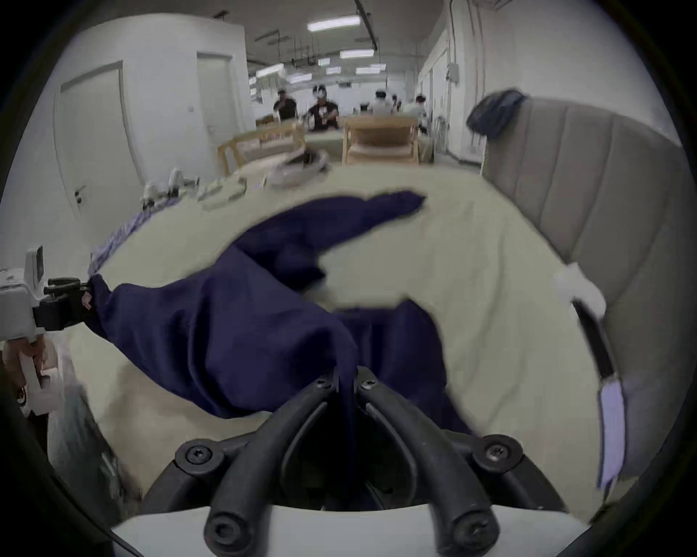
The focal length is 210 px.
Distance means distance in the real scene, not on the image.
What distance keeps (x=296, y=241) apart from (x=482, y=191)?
606mm

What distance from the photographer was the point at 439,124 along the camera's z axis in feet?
10.52

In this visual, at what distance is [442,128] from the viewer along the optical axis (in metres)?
3.11

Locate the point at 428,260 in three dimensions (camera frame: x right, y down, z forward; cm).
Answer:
(12.4, -2.9, 30.5)

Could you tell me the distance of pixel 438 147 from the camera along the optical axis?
11.551 feet

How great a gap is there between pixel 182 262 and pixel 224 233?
11.7 cm

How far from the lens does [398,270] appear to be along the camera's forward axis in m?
0.29

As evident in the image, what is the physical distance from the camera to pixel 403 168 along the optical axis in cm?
70.4

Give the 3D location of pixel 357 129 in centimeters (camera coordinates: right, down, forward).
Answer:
(6.2, -110.0, 126.2)

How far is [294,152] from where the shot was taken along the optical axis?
664 mm

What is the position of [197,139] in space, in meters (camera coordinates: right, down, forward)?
(-2.060, -1.907, 1.876)

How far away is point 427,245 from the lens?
0.33m

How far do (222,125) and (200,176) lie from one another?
3.337 ft

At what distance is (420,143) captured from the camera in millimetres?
1484

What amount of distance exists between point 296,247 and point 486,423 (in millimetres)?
328

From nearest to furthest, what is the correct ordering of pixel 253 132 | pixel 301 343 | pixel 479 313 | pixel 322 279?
pixel 301 343 → pixel 479 313 → pixel 322 279 → pixel 253 132

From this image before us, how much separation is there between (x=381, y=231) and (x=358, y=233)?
0.141 feet

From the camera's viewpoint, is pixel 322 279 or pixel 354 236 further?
pixel 354 236

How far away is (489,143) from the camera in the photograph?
0.55 metres

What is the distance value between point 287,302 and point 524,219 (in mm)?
604

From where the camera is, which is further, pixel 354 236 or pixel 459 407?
pixel 354 236

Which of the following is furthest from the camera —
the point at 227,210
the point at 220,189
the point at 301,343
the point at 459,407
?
the point at 220,189

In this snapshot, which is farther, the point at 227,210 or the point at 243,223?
the point at 227,210
